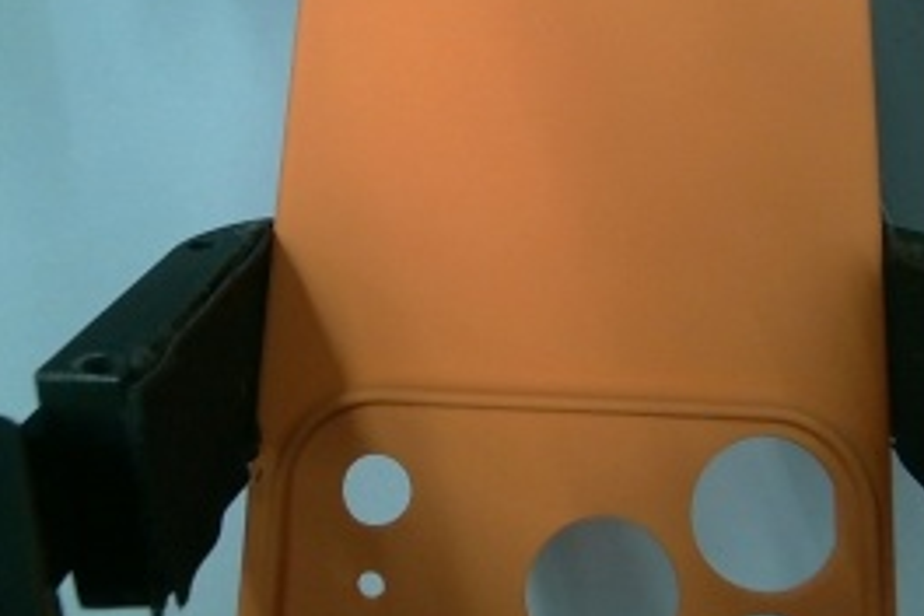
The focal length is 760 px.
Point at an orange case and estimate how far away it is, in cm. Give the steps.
Location: (579, 260)
Endpoints: (281, 206), (876, 206)
Size in the image = 876 − 281 = 595 px
True size ≈ 6.5 cm
Distance = focal length × true size / size in the image = 760 × 6.5 / 595 = 8.3 cm
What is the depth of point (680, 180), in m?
0.083
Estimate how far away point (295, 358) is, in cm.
8.0
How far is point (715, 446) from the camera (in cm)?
7.8
